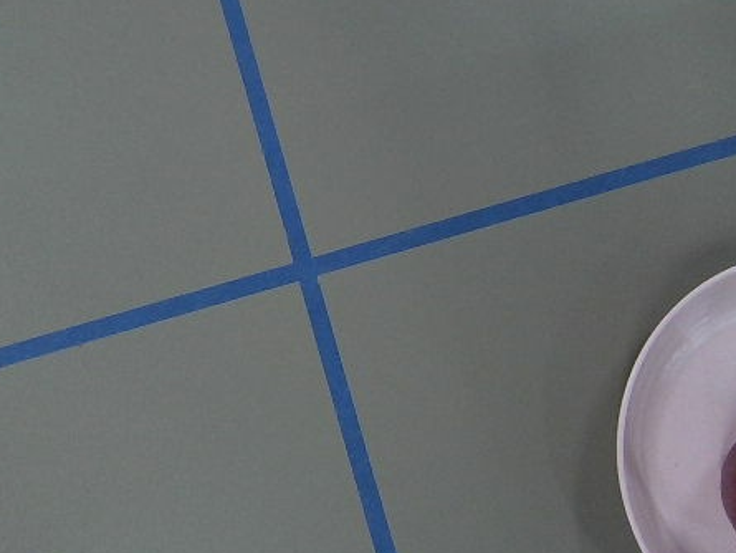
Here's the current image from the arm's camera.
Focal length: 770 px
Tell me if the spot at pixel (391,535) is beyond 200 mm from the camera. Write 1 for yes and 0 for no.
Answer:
1
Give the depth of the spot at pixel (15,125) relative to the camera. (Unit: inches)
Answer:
16.1 in
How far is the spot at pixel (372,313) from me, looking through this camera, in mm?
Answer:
405 mm
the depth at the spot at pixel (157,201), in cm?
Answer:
40.6 cm
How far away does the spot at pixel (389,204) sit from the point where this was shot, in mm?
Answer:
409 mm
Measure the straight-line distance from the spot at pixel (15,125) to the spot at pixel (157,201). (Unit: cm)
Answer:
8.7 cm
